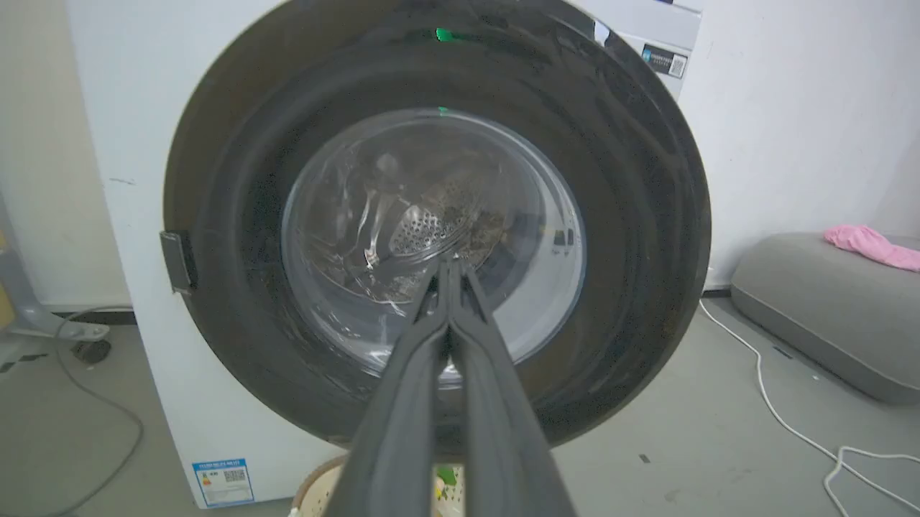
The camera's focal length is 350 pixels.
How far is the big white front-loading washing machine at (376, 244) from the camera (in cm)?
33.0
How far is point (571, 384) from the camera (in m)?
0.38
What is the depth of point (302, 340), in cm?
41.5
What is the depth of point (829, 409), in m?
0.92
